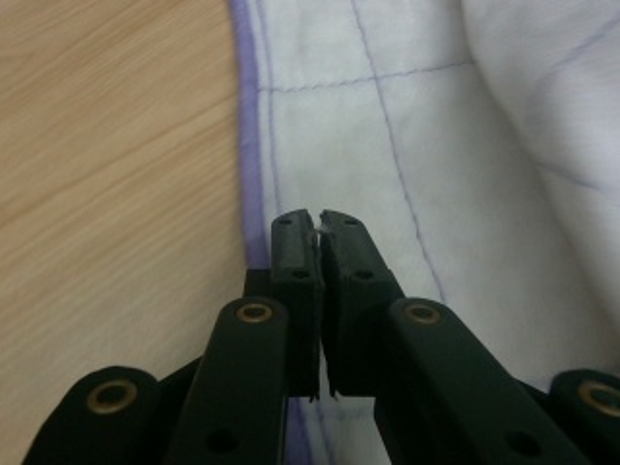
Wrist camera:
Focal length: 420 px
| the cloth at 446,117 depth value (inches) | 5 |
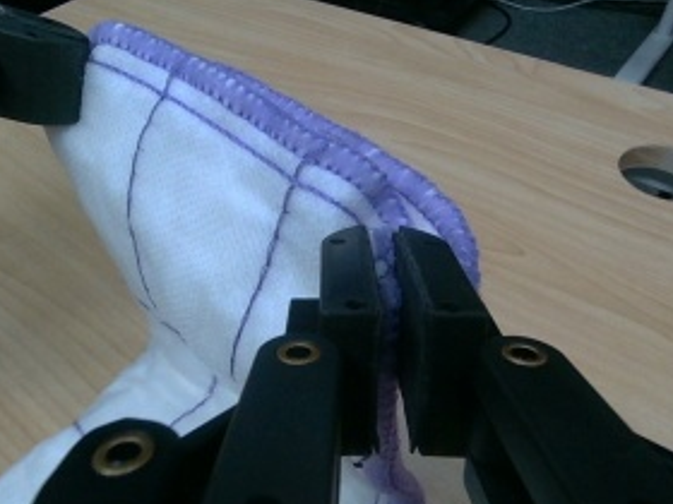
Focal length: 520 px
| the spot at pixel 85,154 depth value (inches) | 6 |
